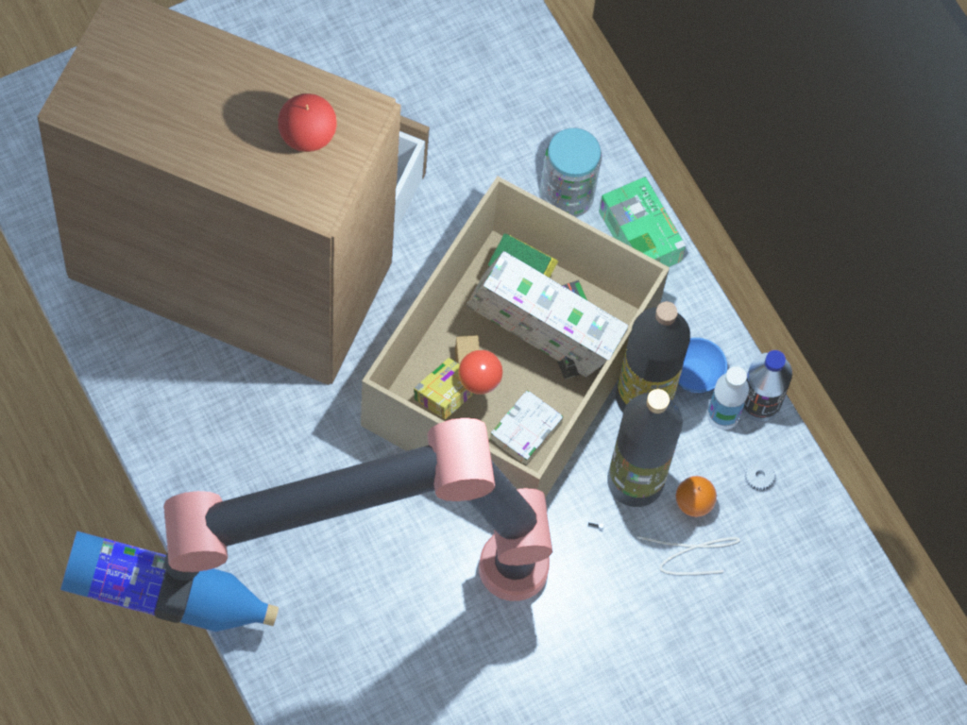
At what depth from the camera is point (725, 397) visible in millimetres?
4185

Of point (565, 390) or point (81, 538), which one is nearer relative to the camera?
point (81, 538)

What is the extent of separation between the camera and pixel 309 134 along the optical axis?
381.2 centimetres

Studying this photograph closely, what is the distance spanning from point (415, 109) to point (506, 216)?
0.908 ft

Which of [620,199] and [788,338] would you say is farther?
[788,338]

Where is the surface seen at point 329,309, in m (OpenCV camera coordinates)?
(-0.223, -0.077, 4.028)

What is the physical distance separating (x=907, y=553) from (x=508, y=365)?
3.332ft

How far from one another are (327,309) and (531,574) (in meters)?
0.502

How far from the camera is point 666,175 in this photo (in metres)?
5.229

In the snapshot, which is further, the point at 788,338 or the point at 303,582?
the point at 788,338

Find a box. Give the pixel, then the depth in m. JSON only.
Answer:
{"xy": [442, 390], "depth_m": 4.188}

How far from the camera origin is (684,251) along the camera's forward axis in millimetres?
4363

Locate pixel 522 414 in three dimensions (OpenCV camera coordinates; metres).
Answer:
(0.060, 0.080, 4.242)

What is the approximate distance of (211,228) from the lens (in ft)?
12.964

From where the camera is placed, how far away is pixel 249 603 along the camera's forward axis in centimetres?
404.3

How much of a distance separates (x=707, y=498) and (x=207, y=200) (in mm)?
892

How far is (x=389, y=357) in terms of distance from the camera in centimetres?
415.8

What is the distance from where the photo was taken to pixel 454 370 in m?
4.214
